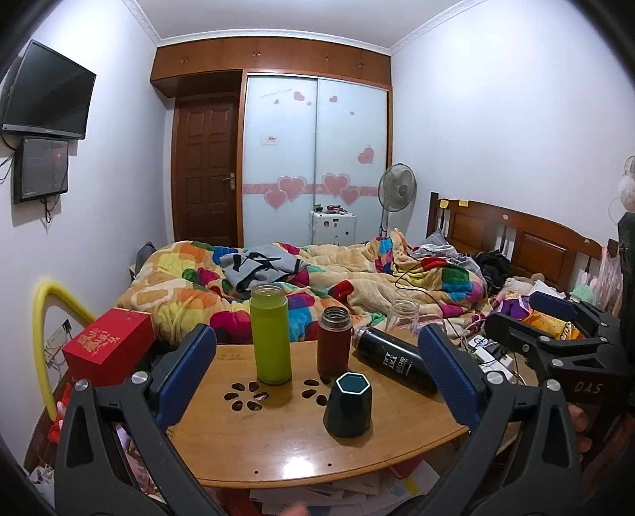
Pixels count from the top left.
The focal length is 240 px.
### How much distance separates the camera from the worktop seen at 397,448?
I'd say 25.8 centimetres.

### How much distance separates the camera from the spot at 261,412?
I'd say 33.0 centimetres.

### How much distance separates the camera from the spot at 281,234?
I'd say 242.7 centimetres.

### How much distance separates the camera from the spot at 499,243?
I'd say 120.0 centimetres.

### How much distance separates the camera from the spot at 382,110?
I'd say 225.1 centimetres.

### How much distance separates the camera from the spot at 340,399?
I'd say 28.2 centimetres.

